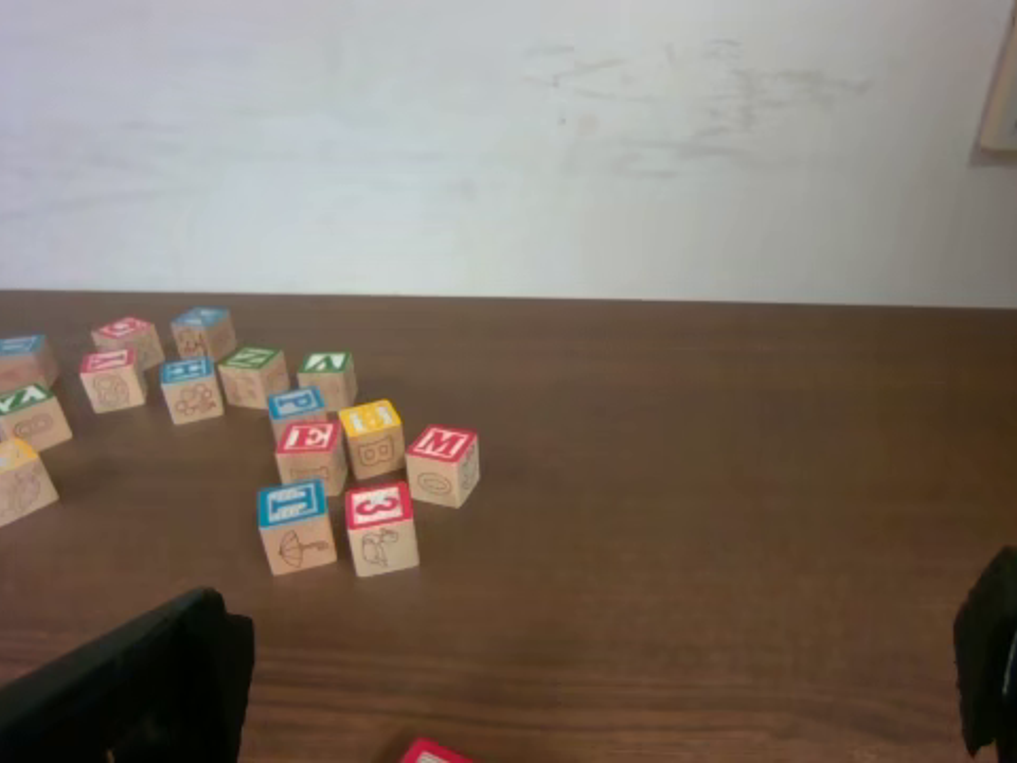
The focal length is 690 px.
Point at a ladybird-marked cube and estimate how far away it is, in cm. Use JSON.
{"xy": [293, 509], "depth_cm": 32.8}
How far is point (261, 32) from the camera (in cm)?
52.9
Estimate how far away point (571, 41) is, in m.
0.530
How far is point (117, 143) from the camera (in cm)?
57.2
